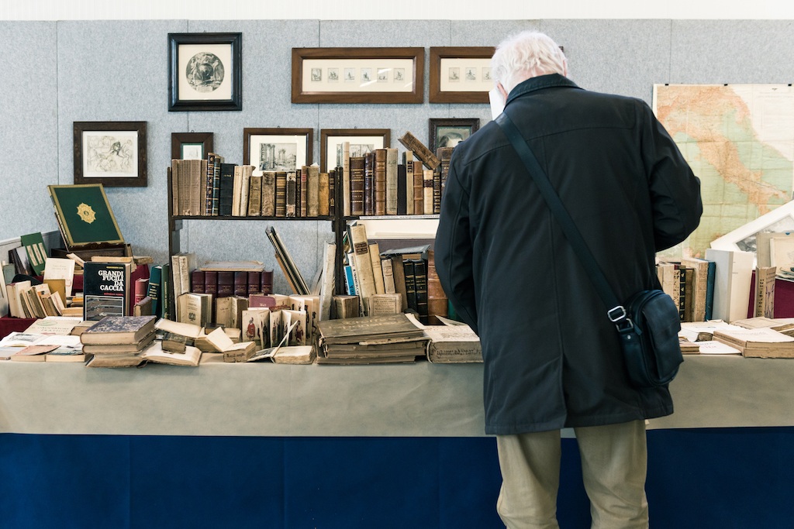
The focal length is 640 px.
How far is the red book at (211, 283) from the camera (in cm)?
244.7
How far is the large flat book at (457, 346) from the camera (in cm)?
205.3
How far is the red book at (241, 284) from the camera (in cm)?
252.1
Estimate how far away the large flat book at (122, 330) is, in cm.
201.6
